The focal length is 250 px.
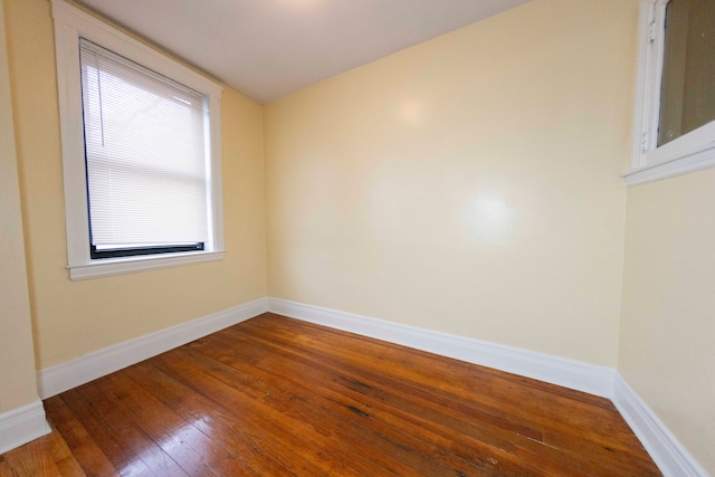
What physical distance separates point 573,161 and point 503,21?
1.09m

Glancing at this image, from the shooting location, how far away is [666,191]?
3.87 ft

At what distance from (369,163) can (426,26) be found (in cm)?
108

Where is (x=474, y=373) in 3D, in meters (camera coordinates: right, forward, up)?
(0.85, 1.80, -0.99)

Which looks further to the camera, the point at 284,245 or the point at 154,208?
the point at 284,245

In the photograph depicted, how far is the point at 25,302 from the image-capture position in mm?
1258

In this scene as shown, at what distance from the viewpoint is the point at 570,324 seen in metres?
1.63

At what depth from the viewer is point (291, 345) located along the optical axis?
2.22m

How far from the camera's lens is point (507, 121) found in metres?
1.74

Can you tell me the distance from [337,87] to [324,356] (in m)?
2.51

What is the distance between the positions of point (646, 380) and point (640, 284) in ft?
1.60

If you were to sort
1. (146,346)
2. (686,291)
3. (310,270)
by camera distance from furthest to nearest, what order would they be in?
(310,270), (146,346), (686,291)

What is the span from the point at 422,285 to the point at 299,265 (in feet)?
4.65

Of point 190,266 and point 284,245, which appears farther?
point 284,245

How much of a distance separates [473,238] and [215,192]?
245 cm

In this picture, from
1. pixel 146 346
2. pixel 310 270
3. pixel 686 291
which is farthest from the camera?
pixel 310 270

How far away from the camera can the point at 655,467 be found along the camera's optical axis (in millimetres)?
1097

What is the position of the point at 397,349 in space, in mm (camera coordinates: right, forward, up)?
(350, 2172, -976)

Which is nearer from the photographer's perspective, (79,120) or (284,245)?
(79,120)

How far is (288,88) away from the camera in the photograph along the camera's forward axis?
8.71ft

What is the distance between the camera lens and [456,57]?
6.18 ft

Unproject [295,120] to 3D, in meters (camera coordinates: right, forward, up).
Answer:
(-0.69, 2.73, 1.31)

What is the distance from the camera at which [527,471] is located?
1080mm
